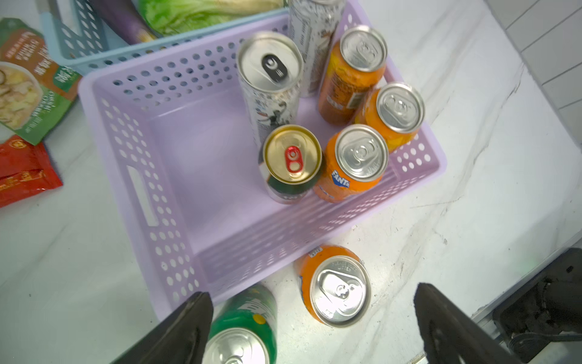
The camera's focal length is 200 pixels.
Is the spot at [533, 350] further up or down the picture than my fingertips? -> down
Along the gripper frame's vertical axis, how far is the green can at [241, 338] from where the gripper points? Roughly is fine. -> down by 8 cm
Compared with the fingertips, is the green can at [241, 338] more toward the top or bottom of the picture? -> bottom
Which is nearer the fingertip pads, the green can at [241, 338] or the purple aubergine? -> the green can
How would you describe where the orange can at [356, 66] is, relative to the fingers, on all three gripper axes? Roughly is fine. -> right by 6 cm, then up by 9 cm, then forward by 18 cm
